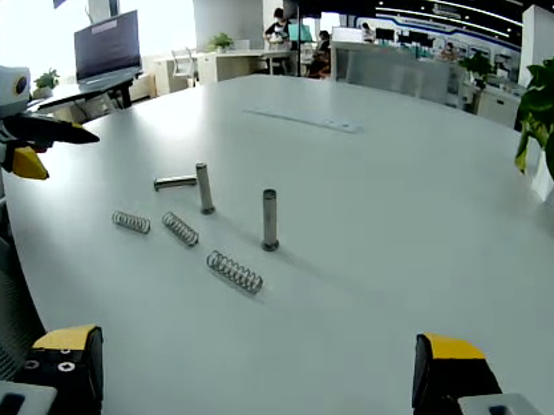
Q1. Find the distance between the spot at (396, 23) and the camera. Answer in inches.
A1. ~192.7 in.

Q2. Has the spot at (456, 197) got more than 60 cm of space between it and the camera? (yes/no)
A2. No.

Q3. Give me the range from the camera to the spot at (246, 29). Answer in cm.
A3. ~498.8 cm.

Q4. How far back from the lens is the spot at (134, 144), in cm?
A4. ~50.9 cm.

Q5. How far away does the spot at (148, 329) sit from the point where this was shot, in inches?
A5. ~7.2 in.

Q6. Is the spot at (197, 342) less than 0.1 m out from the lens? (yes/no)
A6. No.

